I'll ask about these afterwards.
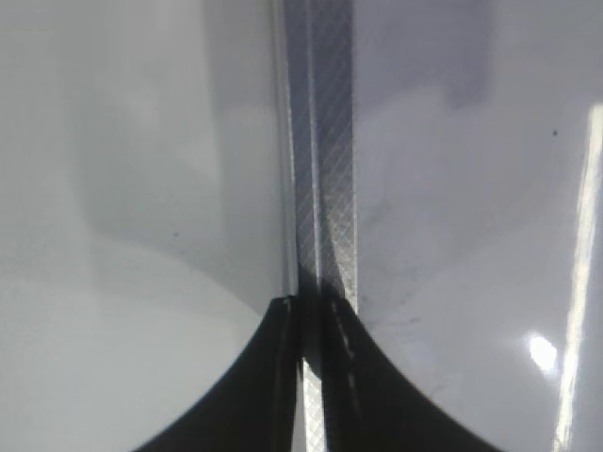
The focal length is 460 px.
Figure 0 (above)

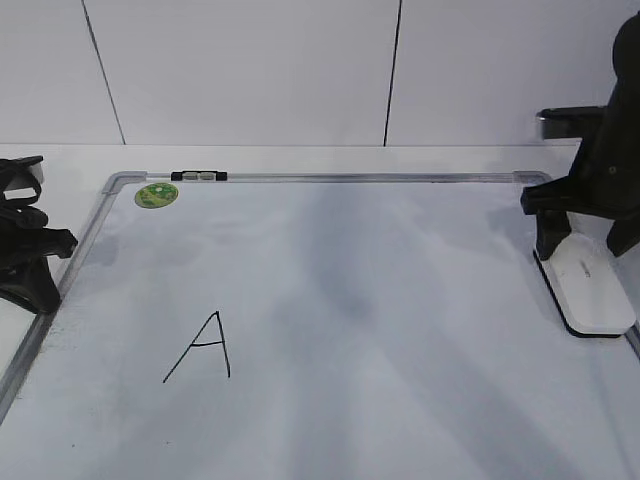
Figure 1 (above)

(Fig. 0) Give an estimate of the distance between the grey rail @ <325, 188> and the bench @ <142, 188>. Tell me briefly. Just about 4.2 centimetres.
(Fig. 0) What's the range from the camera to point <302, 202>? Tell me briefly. Approximately 10.7 centimetres.
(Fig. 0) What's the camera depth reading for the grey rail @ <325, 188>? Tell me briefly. Roughly 10.7 centimetres.
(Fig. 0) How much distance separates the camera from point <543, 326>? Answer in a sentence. It's 13.4 centimetres away.
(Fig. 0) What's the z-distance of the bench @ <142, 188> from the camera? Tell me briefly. Depth: 10.7 centimetres.
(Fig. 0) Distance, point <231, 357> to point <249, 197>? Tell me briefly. Looks like 4.4 centimetres.
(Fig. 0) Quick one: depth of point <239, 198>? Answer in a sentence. It's 11.1 centimetres away.
